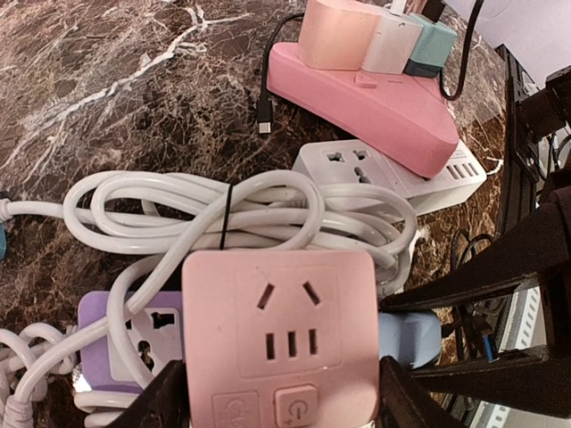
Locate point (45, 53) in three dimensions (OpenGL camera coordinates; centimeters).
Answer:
(-17.0, 11.8, -15.8)

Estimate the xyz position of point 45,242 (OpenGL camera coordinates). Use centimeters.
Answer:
(-13.1, -1.5, -13.8)

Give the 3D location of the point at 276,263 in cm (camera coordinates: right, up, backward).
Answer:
(0.0, -1.3, -8.4)

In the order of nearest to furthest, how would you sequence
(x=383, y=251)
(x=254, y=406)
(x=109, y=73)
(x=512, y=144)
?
(x=254, y=406)
(x=383, y=251)
(x=109, y=73)
(x=512, y=144)

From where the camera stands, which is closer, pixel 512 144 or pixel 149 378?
pixel 149 378

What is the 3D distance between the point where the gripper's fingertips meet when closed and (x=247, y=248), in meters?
0.06

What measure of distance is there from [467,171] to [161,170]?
0.21m

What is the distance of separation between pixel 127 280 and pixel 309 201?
0.285 feet

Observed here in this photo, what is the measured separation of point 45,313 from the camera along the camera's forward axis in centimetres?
12.9

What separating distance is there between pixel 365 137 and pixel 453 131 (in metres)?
0.06

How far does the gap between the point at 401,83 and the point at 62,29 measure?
0.836 feet

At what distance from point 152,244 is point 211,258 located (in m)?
0.06

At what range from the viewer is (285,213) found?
13.6 cm

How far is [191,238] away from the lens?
126mm

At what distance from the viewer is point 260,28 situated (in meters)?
0.22

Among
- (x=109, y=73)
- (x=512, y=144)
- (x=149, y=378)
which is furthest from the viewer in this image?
(x=512, y=144)

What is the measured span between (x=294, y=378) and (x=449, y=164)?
0.601 feet

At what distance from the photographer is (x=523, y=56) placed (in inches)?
16.50

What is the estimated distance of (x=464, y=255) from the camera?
0.23 m

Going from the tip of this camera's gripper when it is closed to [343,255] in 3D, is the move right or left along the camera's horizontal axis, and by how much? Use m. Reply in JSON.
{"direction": "right", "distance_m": 0.017}

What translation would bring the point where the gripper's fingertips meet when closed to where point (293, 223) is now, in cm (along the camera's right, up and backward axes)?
(0.5, 5.0, -4.5)

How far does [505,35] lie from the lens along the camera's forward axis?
407 millimetres

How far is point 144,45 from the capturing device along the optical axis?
184mm

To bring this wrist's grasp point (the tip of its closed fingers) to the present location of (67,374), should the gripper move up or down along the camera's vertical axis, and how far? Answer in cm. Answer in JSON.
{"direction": "down", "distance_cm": 3.4}

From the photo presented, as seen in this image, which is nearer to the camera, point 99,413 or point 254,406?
point 254,406

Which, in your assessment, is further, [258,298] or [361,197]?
[361,197]

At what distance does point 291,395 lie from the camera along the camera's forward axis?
74mm
